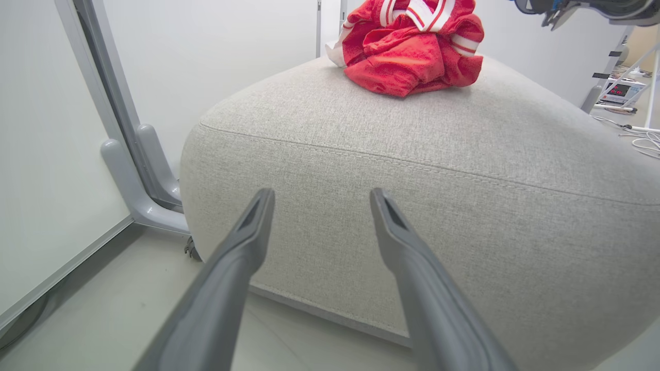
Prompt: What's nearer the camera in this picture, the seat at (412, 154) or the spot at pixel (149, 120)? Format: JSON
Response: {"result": "seat at (412, 154)"}

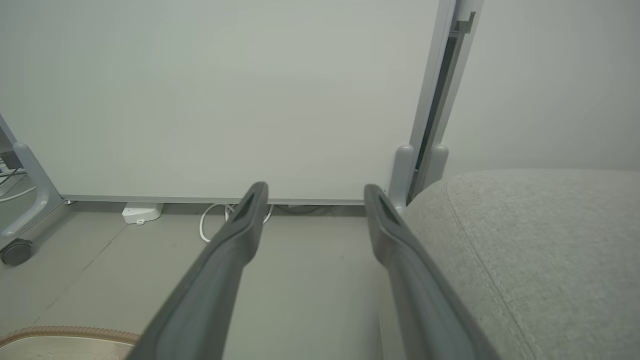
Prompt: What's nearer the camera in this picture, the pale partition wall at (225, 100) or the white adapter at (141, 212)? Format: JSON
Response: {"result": "pale partition wall"}

